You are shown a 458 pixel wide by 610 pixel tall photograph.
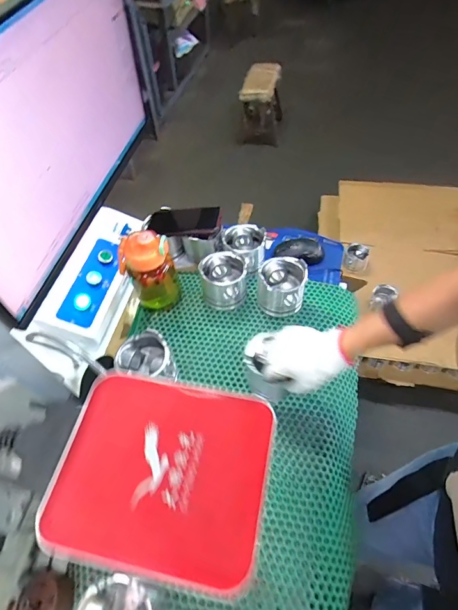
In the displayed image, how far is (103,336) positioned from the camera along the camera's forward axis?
0.751 m

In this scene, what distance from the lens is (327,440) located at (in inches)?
24.07

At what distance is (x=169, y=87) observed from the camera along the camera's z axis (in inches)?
99.35

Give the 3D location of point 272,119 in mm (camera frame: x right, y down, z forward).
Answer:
(270, -1162, 2347)

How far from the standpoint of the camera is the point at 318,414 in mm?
632

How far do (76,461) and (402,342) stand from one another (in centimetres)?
41.9

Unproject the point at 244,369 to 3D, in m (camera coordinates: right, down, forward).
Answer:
(0.029, 0.118, 0.685)

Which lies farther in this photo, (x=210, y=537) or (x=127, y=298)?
(x=127, y=298)

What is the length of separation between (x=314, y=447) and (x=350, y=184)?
1632 mm

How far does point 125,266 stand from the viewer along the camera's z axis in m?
0.685

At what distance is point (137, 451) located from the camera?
0.221 m

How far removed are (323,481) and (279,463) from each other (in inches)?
2.75

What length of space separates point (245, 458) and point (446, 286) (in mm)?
1839

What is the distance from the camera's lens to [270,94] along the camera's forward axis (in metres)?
2.187

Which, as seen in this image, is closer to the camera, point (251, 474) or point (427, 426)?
point (251, 474)

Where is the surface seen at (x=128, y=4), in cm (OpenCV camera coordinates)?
(-50.8, -151.4, 189.2)

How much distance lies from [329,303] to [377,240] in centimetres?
106.0

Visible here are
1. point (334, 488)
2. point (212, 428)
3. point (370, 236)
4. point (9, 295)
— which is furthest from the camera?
point (370, 236)

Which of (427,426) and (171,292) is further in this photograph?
(427,426)

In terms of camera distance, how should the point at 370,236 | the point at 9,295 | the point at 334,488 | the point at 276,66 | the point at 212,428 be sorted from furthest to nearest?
the point at 276,66
the point at 370,236
the point at 334,488
the point at 9,295
the point at 212,428

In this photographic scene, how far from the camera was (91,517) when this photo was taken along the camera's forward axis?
20.0cm

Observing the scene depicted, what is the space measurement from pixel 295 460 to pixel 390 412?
999 mm

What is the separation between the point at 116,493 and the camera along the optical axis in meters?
0.208
